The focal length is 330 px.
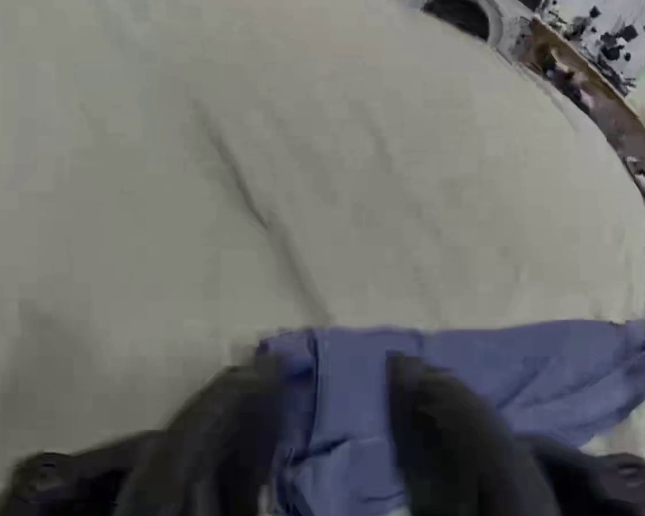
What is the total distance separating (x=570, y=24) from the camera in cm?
322.0

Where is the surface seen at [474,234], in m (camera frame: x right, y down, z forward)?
(0.136, -0.018, 0.272)

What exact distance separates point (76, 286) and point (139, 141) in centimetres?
10.5

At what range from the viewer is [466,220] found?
0.277m

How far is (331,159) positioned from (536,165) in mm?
363

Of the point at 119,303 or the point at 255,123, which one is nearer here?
the point at 119,303

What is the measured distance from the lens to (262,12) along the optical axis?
34.0cm

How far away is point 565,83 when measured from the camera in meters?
2.983

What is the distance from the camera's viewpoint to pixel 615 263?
389 mm

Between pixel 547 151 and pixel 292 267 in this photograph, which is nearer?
pixel 292 267

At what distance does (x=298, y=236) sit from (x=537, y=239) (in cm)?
27.7

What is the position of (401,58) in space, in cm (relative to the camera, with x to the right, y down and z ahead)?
(11.8, -29.3, 41.4)

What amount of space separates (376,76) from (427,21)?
0.500 meters

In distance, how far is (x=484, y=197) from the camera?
12.07 inches

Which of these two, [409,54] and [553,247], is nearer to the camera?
[553,247]

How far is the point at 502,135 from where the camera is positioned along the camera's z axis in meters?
0.411

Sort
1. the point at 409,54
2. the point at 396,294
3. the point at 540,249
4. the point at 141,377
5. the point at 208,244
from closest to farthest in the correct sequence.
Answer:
the point at 141,377 < the point at 208,244 < the point at 396,294 < the point at 540,249 < the point at 409,54

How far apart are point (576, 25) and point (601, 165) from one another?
17.156 feet

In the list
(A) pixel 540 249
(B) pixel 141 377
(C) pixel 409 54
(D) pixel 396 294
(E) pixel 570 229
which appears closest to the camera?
(B) pixel 141 377

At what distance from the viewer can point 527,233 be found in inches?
12.18

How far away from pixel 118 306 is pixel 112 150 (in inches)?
4.09

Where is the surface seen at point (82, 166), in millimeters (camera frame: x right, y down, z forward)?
(-151, -51, 164)

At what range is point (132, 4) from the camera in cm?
25.5
